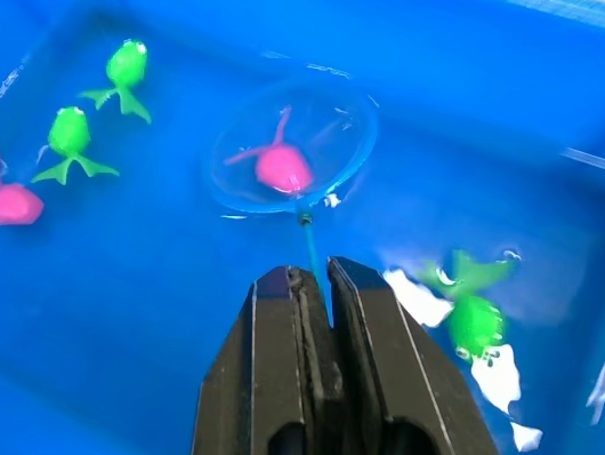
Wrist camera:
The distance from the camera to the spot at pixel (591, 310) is 15.6 centimeters.
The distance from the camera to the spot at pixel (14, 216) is 18.3 centimeters.
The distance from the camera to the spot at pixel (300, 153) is 18.2 centimeters.
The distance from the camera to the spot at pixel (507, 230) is 16.9 centimeters.
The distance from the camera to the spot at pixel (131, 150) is 20.0 centimeters.
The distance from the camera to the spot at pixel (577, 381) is 14.9 centimeters.
